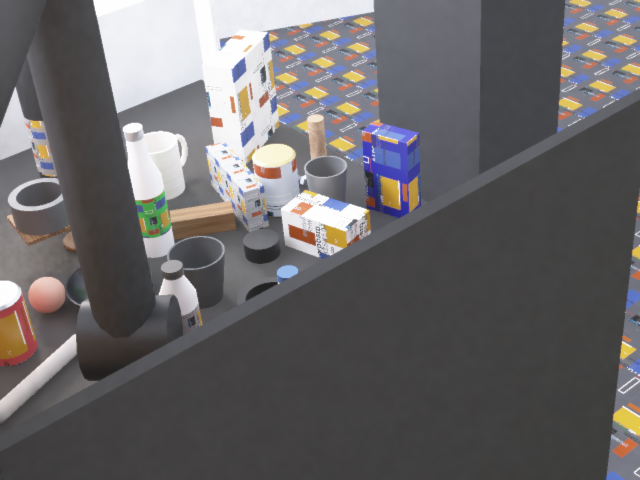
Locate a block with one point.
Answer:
[202, 220]

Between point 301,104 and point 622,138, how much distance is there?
2.77 m

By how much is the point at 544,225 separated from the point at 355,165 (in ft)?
2.19

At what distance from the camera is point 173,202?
1.88 m

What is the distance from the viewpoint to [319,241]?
1681 mm

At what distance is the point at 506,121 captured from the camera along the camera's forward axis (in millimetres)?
2881

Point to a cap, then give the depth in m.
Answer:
(261,246), 1.691 m

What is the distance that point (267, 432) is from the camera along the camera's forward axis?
44.47 inches

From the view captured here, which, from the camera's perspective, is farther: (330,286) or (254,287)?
(254,287)

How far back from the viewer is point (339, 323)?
1132 mm

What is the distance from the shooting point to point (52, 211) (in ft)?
5.50

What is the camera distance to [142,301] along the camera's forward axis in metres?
1.26

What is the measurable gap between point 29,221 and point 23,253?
12.3cm

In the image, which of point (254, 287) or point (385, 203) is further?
point (385, 203)

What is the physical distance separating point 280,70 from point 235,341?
337.3 centimetres

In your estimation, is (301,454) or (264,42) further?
(264,42)

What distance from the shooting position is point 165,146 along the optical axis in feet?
6.26

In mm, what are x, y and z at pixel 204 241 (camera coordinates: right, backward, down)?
(-181, -1628, 2)

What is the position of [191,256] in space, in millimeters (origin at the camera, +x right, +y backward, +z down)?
(-203, -1637, 26)
